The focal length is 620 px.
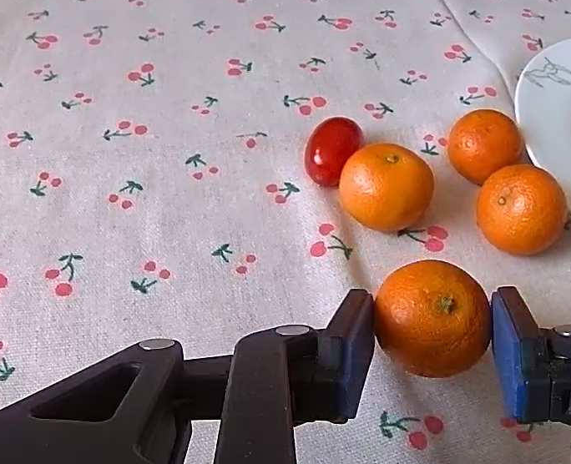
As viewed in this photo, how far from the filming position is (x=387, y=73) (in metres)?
0.285

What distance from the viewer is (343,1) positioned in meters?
0.329

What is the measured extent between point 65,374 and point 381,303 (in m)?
0.097

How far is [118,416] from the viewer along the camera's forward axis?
0.081 meters

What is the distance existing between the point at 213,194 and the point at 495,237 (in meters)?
0.101

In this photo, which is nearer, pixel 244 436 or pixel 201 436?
pixel 244 436

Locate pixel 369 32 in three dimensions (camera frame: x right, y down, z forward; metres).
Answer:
(0.041, -0.103, 0.309)

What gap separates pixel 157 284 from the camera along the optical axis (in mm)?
199

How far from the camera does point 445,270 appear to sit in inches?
5.61

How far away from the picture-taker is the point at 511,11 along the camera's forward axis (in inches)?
13.07

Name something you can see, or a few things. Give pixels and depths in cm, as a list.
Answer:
- red tomato (332,148): 22.4 cm
- orange mandarin (434,340): 13.6 cm
- tablecloth (102,119): 25.3 cm

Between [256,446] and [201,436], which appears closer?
[256,446]

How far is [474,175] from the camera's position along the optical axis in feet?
0.748

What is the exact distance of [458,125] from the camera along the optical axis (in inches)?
9.06

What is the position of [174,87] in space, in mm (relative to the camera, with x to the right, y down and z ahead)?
(-51, -62, 270)

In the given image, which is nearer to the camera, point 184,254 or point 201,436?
point 201,436

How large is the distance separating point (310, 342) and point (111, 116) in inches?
6.91

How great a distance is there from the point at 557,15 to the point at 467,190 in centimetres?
17.7
